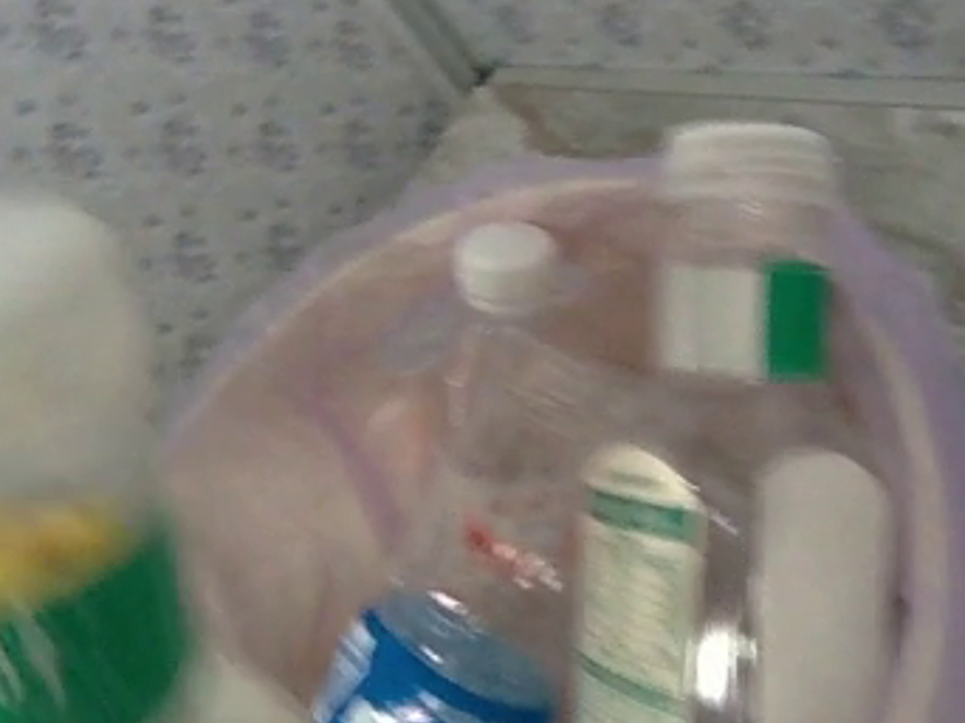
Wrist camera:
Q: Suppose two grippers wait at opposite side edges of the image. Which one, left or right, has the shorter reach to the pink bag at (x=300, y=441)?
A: left
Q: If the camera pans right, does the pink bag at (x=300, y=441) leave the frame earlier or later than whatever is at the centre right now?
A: earlier
